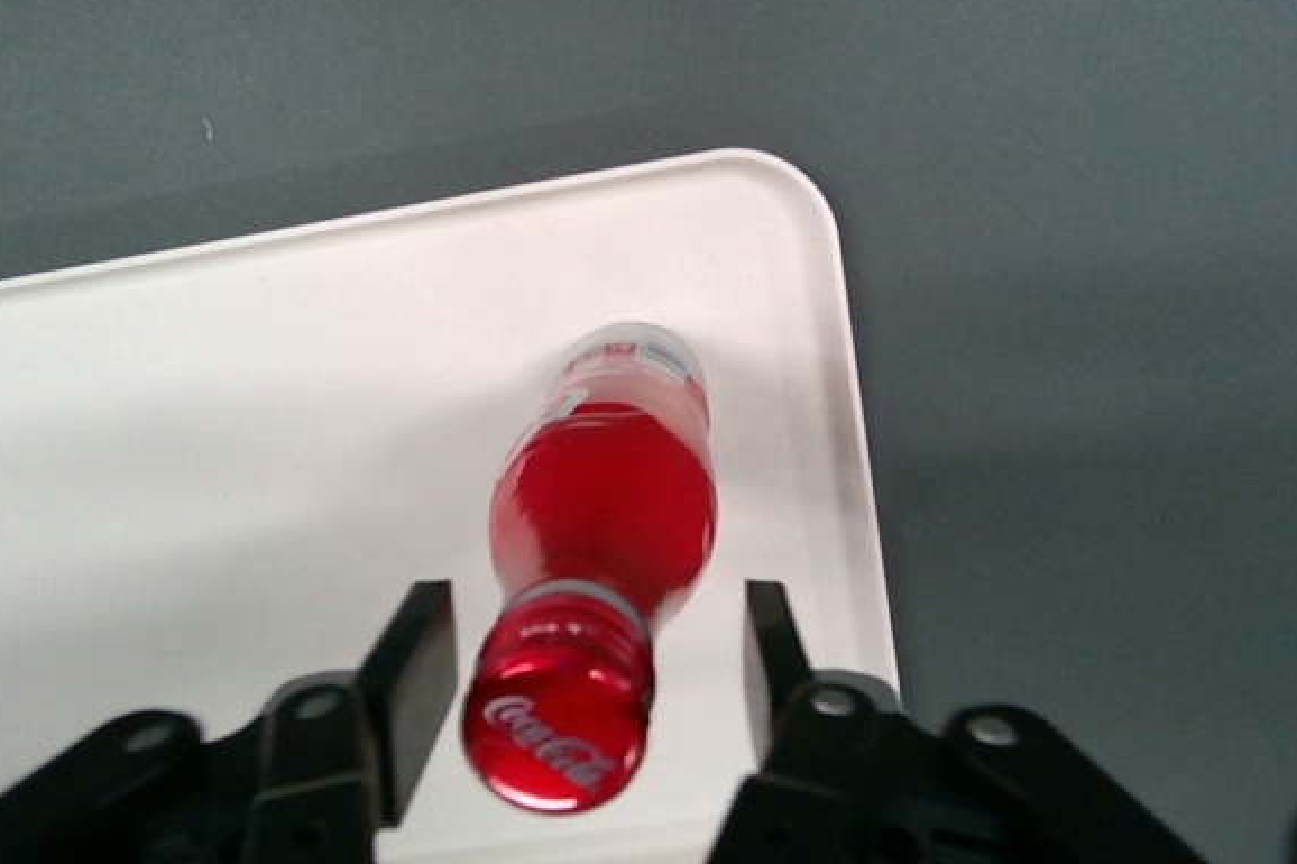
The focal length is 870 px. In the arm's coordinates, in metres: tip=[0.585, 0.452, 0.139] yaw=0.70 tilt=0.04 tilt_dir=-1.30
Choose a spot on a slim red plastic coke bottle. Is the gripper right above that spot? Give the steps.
Slim red plastic coke bottle: at (598, 528)
Spot straight below the gripper: (586, 623)
Gap right in the image ≈ 0.002 m
Gap up in the image ≈ 0.014 m
Image right, in the arm's axes = (cos(yaw), sin(yaw)) = (cos(0.70), sin(0.70)) = (0.765, 0.644)
Image up, in the arm's axes = (-sin(yaw), cos(yaw)) = (-0.644, 0.765)
Move = gap right · image right + gap up · image up = 0.002 · (0.765, 0.644) + 0.014 · (-0.644, 0.765) = (-0.007, 0.012) m
Target = tip + move = (0.585, 0.452) + (-0.007, 0.012) = (0.578, 0.464) m
Distance to move = √((-0.007)² + 0.012²) = 0.014 m
Lined up (within 0.02 m)? 0.014 < 0.02, so yes
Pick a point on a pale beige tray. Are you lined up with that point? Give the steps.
Pale beige tray: at (182, 461)
Spot straight below the gripper: (586, 623)
Gap right in the image ≈ -0.159 m
Gap up in the image ≈ -0.016 m, after correcting for the viewing angle (in raw pixels, the point is above the landing spot)
Image right, in the arm's axes = (cos(yaw), sin(yaw)) = (cos(0.70), sin(0.70)) = (0.765, 0.644)
Image up, in the arm's axes = (-sin(yaw), cos(yaw)) = (-0.644, 0.765)
Move = gap right · image right + gap up · image up = -0.159 · (0.765, 0.644) + (-0.016) · (-0.644, 0.765) = (-0.111, -0.115) m
Target = tip + move = (0.585, 0.452) + (-0.111, -0.115) = (0.474, 0.337) m
Distance to move = √((-0.111)² + (-0.115)²) = 0.160 m
Lined up (within 0.02 m)? 0.160 ≥ 0.02, so no
